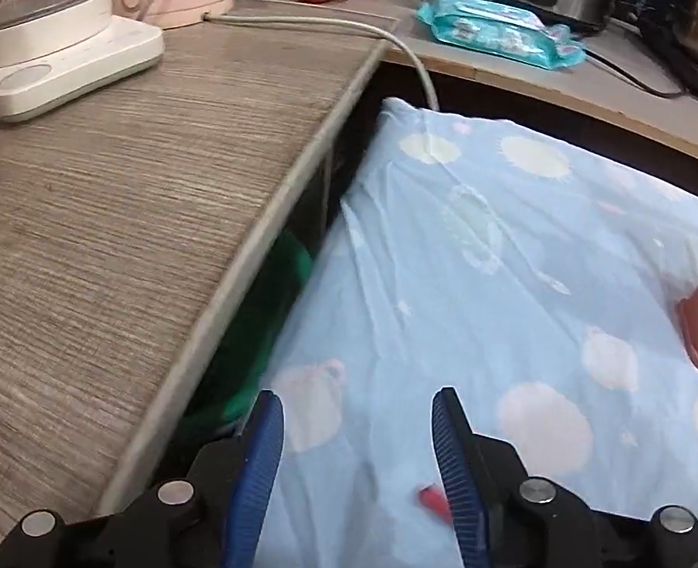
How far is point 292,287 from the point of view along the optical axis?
0.25 m

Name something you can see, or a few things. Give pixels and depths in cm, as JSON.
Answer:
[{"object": "wipes pack", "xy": [502, 25], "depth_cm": 45.4}, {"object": "wooden counter", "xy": [60, 254], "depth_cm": 17.8}]

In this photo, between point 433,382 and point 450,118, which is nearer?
point 433,382

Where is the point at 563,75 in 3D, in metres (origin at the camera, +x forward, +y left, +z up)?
(0.475, -0.247, 0.240)

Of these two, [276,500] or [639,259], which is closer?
[276,500]

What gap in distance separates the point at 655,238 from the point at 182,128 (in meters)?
0.34

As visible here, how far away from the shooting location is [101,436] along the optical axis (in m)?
0.13

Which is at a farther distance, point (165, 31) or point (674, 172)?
point (674, 172)

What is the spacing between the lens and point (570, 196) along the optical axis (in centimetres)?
32.1

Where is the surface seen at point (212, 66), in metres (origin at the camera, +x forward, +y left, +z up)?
(0.317, 0.101, 0.160)

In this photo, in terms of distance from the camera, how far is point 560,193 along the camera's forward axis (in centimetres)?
32.0

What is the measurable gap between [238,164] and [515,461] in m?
0.20

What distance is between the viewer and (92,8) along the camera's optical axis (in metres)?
0.28

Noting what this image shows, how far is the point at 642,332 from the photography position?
0.24 meters

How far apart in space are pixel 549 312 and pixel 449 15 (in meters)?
0.38

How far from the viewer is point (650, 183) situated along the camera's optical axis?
36.6 centimetres

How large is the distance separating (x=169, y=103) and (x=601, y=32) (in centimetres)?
76.9

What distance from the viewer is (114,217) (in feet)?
0.65
